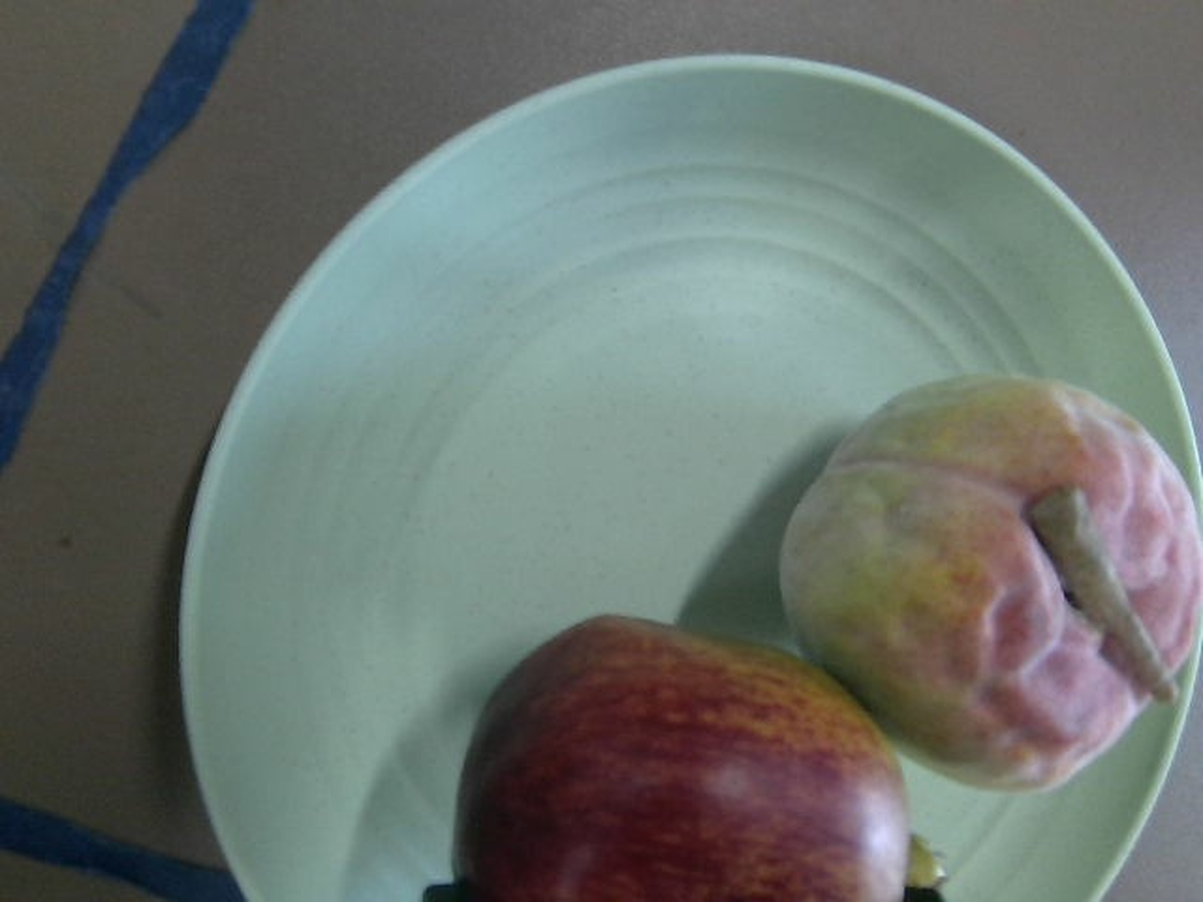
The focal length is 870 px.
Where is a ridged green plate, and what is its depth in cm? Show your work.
Location: (549, 399)
Edges: (183, 654), (1056, 190)
Size in the image = √((1056 - 183)² + (654 - 190)²) = 989 px
Physical size ≈ 20.3 cm
Depth = focal length × physical size / size in the image = 870 × 20.3 / 989 = 17.9 cm
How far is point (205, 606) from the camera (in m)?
0.155
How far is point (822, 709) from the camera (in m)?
0.143
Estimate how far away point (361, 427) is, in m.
0.171
